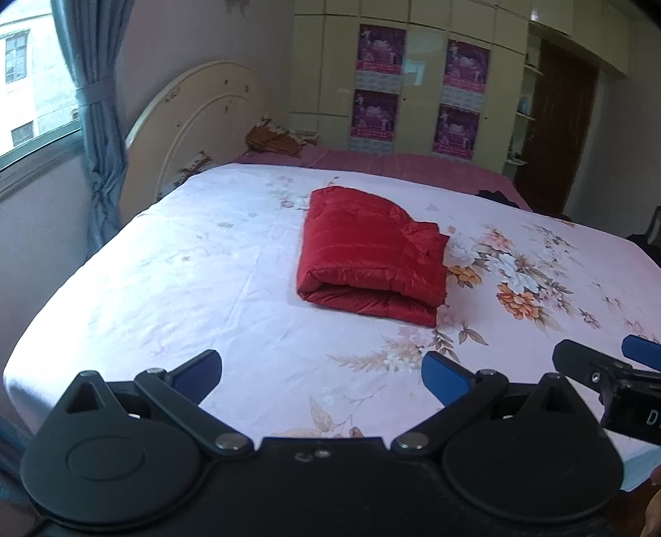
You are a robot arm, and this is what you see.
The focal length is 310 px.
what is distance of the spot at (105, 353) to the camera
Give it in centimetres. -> 30.4 centimetres
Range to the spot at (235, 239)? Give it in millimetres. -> 547 millimetres
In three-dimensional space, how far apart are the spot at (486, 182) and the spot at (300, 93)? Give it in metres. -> 1.698 metres
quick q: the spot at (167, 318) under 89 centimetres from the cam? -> yes
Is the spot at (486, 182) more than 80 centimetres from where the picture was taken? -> yes
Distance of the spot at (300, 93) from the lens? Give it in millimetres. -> 2314 millimetres
